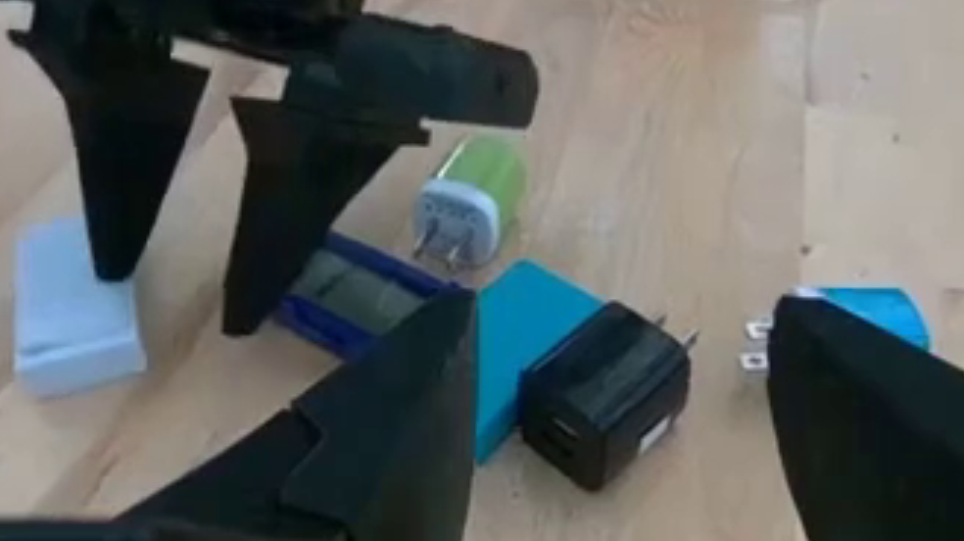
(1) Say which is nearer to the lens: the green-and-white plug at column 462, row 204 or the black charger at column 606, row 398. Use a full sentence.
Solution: Of the green-and-white plug at column 462, row 204 and the black charger at column 606, row 398, the camera is closer to the black charger.
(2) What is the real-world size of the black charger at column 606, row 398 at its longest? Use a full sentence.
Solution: Physically, the black charger at column 606, row 398 is about 1.9 inches in length.
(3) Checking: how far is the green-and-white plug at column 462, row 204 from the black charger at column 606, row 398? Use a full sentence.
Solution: A string stretched from the green-and-white plug at column 462, row 204 to the black charger at column 606, row 398 would measure 3.6 inches.
